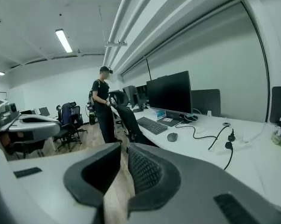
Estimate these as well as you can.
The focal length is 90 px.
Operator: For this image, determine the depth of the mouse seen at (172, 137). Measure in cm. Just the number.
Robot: 61.0
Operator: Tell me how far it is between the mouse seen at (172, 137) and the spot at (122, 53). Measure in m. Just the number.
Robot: 2.078
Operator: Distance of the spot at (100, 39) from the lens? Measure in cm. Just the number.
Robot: 250.6
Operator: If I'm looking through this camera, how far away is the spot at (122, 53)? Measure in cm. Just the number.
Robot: 184.7
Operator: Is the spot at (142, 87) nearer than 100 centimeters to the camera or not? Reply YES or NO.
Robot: NO
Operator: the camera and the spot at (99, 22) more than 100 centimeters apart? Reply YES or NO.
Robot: YES
